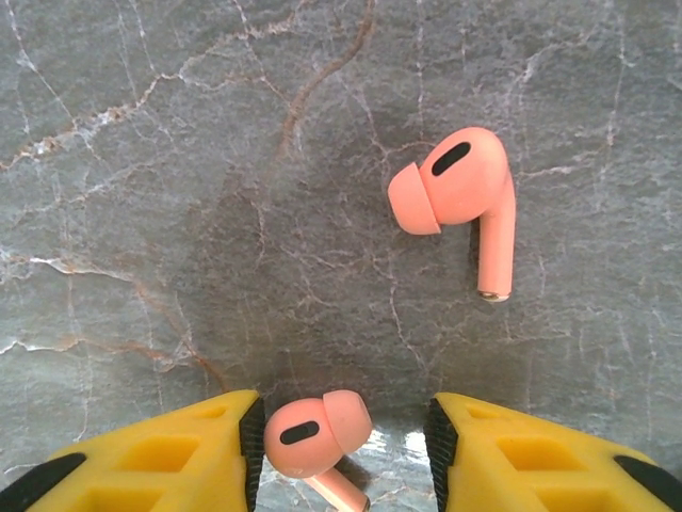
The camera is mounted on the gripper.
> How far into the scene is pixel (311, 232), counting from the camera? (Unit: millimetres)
87 mm, roughly.
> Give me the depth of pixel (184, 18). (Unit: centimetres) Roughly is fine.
Depth: 8 cm.
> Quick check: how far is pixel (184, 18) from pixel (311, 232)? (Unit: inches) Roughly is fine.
Estimated: 2 in.
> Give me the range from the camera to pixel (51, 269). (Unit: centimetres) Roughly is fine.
9 cm or so.
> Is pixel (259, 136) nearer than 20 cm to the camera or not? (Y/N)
Y
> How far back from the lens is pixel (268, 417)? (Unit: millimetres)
That's 96 mm.
